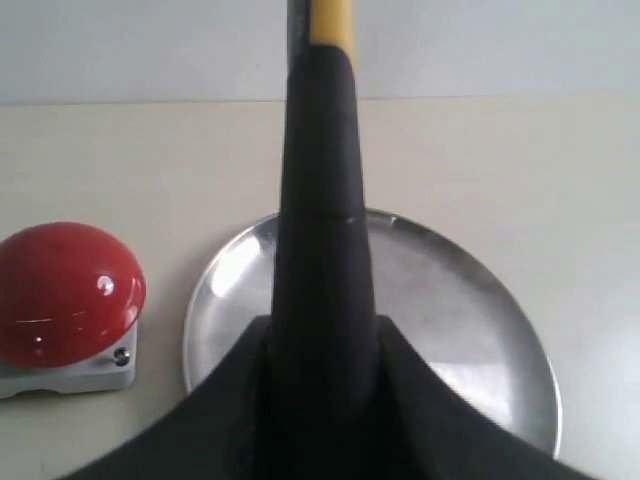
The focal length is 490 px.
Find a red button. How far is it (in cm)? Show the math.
Position in the image: (63, 290)
Edges: (73, 222), (73, 393)
Span in the image = 393 − 222 = 171 px
Real span ≈ 9.8 cm
Distance from the camera = focal length × real span / span in the image = 490 × 9.8 / 171 = 28.1 cm
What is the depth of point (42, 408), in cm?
28.2
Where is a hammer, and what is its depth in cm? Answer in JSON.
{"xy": [320, 200], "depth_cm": 9.5}
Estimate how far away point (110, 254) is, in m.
0.289
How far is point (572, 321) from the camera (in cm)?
42.6
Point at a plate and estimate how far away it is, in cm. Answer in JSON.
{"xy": [450, 311], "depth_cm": 40.0}
